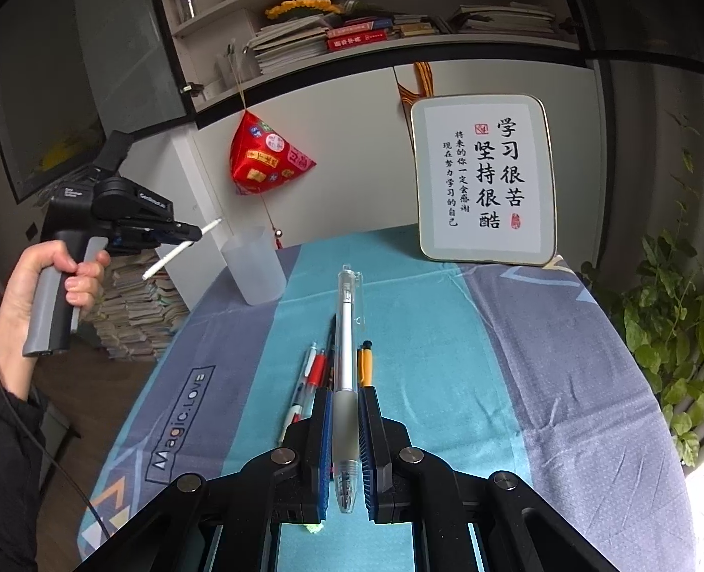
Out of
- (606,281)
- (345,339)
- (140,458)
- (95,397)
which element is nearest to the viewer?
(345,339)

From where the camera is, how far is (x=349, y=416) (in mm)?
108

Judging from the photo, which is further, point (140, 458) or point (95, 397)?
point (95, 397)

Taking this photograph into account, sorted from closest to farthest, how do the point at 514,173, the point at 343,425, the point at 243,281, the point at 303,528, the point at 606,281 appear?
the point at 343,425, the point at 303,528, the point at 514,173, the point at 243,281, the point at 606,281

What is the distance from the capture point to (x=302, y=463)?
70 millimetres

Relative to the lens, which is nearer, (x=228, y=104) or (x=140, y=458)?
(x=140, y=458)

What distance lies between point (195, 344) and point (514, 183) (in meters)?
0.490

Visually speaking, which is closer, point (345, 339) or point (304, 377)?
point (345, 339)

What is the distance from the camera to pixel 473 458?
18.7cm

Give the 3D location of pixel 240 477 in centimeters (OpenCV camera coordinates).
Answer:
(-2.6, 4.5, 5.9)

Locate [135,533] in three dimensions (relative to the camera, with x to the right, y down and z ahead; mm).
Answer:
(-44, 49, 35)

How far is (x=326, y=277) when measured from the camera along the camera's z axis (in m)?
0.458

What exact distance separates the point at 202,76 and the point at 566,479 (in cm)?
104.6

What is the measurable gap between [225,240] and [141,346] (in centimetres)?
90.6

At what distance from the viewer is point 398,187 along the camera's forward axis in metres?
0.707

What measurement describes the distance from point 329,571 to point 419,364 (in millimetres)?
199

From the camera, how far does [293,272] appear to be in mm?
495

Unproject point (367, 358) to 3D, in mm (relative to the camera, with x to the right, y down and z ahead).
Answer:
(15, 70, 290)

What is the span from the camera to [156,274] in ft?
3.256

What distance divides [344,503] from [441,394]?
0.175m

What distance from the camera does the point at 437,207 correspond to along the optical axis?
1.329 ft

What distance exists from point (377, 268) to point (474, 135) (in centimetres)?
23.7

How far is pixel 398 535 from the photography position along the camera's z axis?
0.500 ft
